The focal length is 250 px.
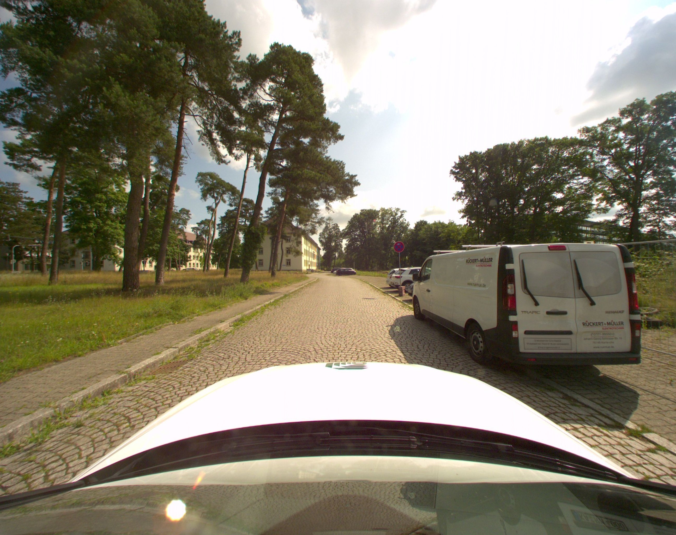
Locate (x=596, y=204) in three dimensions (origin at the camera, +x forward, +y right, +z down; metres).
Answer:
(44.90, 44.99, -10.77)

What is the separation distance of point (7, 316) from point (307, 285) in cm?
1740

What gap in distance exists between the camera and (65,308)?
8039 millimetres

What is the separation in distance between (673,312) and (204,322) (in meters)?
12.1

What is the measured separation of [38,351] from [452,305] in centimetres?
748

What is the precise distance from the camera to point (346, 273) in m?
52.8

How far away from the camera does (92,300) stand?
9.61 meters

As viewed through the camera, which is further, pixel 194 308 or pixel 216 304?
pixel 216 304

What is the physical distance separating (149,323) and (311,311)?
464 centimetres

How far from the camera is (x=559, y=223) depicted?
4520 centimetres

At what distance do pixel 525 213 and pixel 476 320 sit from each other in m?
56.2

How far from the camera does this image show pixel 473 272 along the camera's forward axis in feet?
14.3

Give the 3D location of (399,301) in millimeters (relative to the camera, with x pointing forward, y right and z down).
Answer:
(12059, 2716, 1683)

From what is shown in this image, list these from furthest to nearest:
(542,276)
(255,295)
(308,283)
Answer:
(308,283)
(255,295)
(542,276)

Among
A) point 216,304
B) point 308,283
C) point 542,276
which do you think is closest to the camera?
point 542,276

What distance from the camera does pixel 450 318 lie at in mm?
5164

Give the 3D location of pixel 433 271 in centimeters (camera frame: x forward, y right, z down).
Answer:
(627, 225, 13)

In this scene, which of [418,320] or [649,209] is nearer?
[418,320]

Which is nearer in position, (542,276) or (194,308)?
(542,276)

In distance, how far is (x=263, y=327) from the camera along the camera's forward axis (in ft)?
21.9

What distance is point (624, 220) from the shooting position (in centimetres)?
3851

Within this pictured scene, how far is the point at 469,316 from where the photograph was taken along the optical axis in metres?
4.40

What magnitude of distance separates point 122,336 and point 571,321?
8.12 meters
